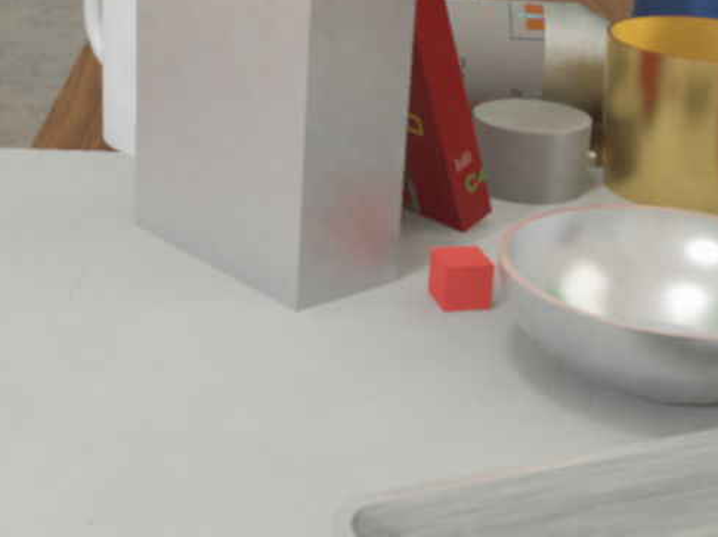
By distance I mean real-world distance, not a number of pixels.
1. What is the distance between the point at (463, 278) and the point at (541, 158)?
12.1 cm
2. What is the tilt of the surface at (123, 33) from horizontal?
90 degrees
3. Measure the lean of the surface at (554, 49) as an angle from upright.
32 degrees
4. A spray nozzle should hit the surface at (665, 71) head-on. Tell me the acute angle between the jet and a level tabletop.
2 degrees
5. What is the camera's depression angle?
23 degrees
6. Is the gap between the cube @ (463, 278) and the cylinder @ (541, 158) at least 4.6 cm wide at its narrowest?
yes
